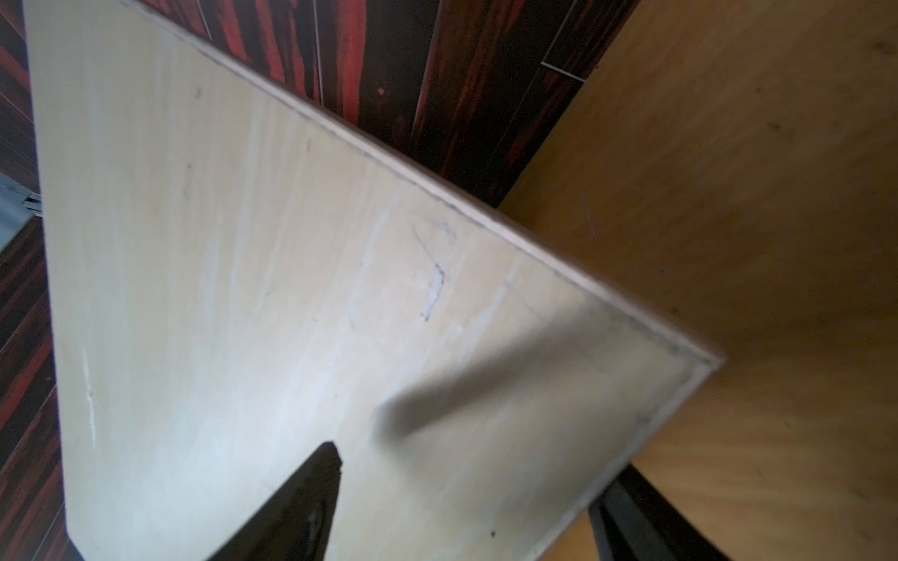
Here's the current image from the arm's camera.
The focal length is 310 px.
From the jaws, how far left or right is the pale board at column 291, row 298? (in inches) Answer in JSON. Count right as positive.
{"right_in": -2.3}
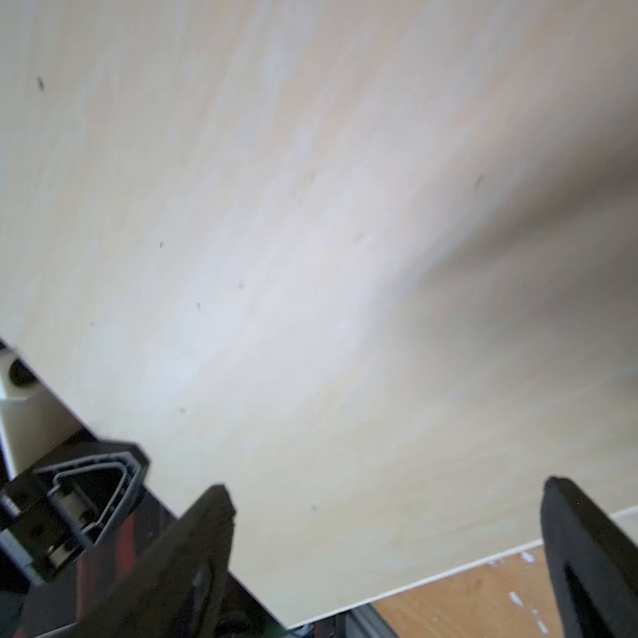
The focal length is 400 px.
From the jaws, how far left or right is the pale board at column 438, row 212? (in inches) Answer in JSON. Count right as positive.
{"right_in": 0.6}
